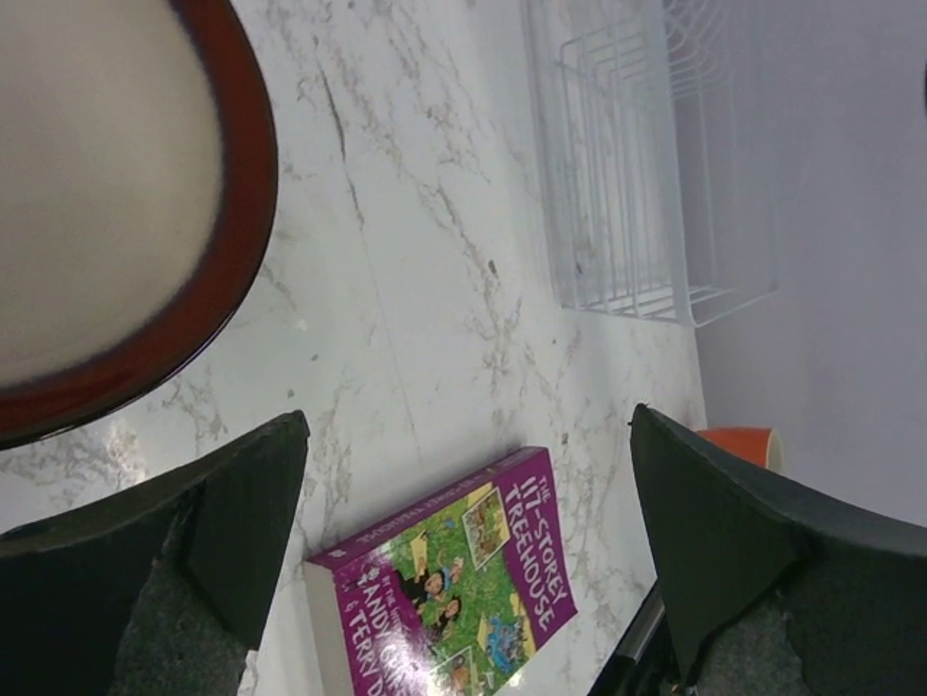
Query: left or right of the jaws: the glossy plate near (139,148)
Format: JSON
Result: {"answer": "left"}
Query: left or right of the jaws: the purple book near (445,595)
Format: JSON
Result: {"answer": "left"}
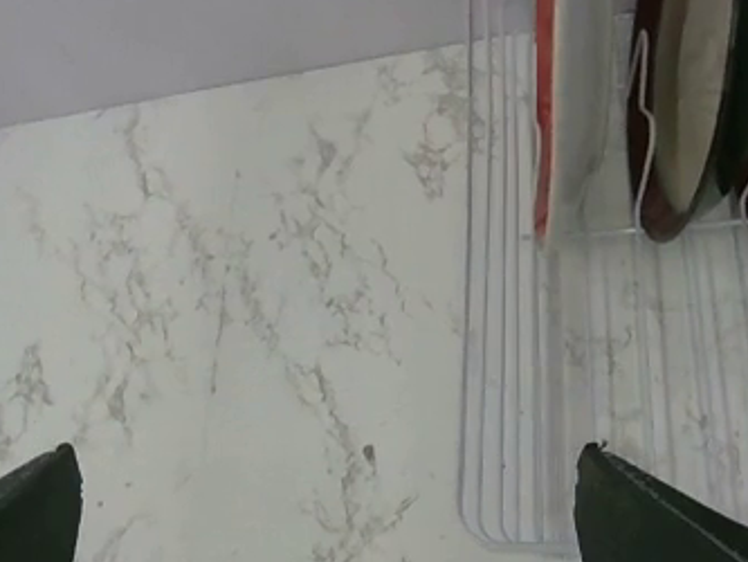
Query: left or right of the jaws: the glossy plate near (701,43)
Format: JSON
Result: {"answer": "right"}
